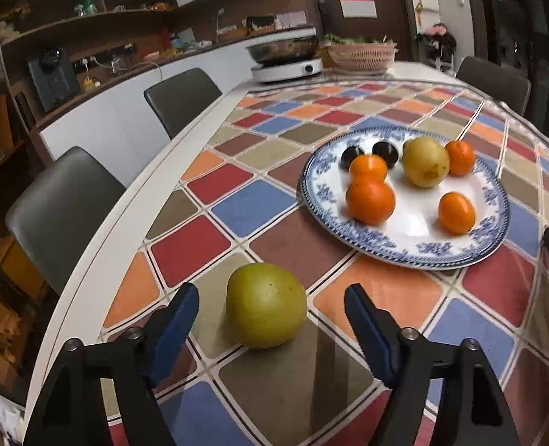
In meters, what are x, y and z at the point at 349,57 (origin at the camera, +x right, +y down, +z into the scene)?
(0.225, -0.491, 0.551)

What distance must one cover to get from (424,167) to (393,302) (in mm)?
118

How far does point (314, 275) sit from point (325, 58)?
801 mm

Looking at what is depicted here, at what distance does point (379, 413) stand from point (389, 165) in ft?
0.72

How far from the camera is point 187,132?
473mm

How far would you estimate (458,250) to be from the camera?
12.9 cm

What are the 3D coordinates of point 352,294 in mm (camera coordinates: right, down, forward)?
(36, 33, 102)

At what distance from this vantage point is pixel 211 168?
0.31 metres

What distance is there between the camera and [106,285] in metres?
0.19

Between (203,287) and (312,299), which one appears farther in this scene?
(203,287)

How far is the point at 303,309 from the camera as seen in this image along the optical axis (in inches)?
4.72

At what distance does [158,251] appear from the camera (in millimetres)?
213

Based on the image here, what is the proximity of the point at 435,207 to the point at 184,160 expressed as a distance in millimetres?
355

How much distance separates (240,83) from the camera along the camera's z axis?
2.649 ft

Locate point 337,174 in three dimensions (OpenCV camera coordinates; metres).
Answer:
(0.063, -0.048, 0.227)

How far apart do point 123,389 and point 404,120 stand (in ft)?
1.39

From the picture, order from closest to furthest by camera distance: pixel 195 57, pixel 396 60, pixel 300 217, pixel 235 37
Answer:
pixel 300 217, pixel 195 57, pixel 235 37, pixel 396 60

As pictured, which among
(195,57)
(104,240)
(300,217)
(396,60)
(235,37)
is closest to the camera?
(300,217)

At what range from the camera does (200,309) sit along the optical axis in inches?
6.21

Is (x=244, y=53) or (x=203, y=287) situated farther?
(x=244, y=53)

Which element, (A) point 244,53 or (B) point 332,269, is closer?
(B) point 332,269

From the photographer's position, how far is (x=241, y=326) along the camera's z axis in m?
0.10

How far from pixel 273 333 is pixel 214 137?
37.9 centimetres
